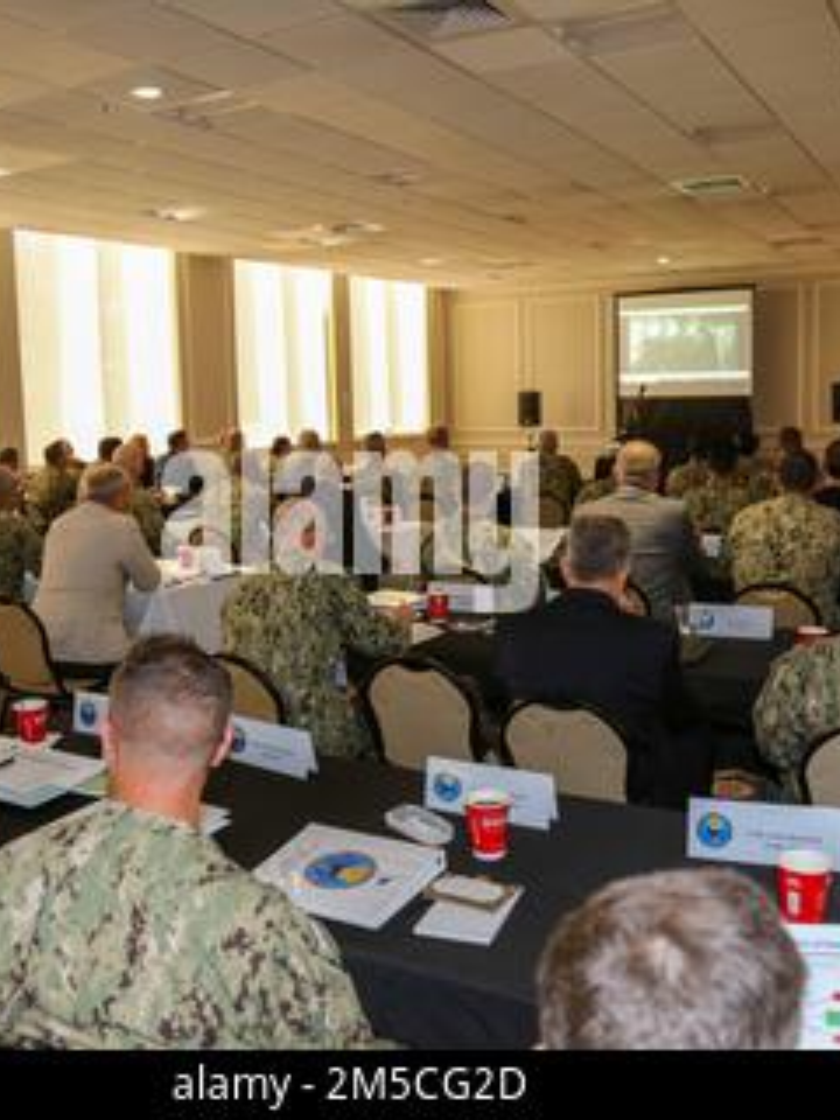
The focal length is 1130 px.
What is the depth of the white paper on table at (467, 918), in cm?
201.6
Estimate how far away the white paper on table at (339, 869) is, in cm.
222.7
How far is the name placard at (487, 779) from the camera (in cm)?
247.4
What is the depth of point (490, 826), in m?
2.266
